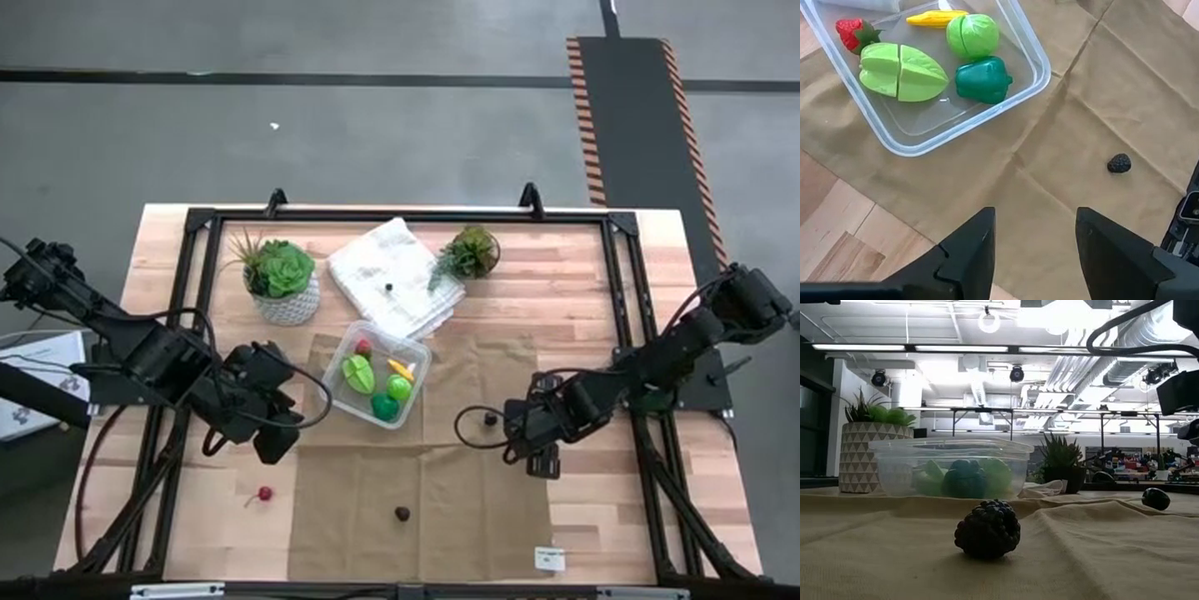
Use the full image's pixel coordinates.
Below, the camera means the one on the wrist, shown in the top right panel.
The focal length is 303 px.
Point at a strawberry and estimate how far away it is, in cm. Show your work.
Position in the image: (852, 32)
Endpoints: (841, 42), (869, 23)
Apparent size = √((869 - 841)² + (42 - 23)²) = 34 px
Actual size ≈ 2.9 cm
Distance from the camera = focal length × actual size / apparent size = 303 × 2.9 / 34 = 25.8 cm
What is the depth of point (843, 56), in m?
0.288
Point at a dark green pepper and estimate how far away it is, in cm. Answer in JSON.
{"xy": [982, 78], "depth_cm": 29.5}
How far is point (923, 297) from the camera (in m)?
0.040
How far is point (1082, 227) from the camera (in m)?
0.098
